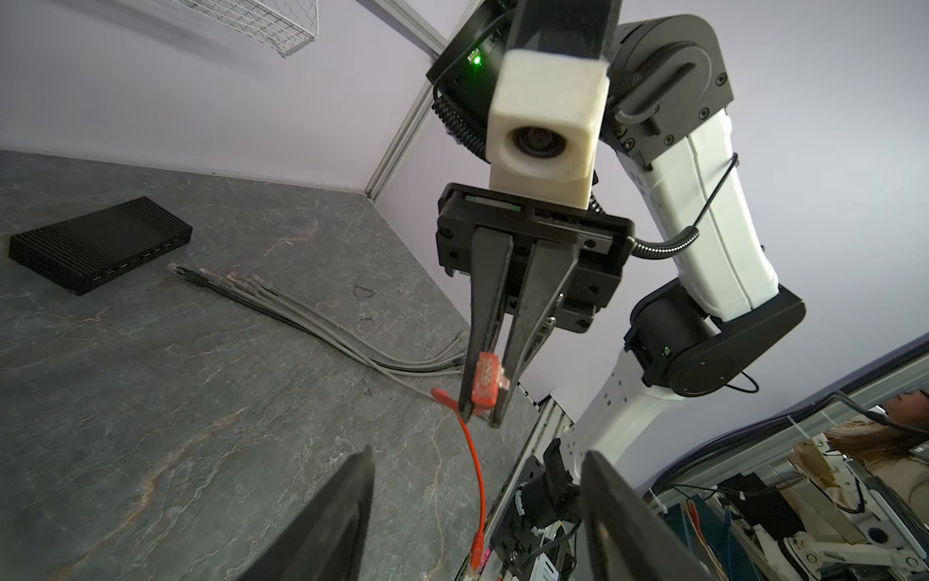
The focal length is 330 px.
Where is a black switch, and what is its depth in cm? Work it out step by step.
Location: (100, 241)
Edges: (91, 212), (111, 279)
Apparent size = sqrt((111 - 91)^2 + (279 - 212)^2) = 70 px
True size ≈ 8.3 cm
Depth = focal length * true size / apparent size = 330 * 8.3 / 70 = 39.1 cm
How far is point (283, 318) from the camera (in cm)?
47.3
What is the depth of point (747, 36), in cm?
57.1
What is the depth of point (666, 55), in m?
0.192
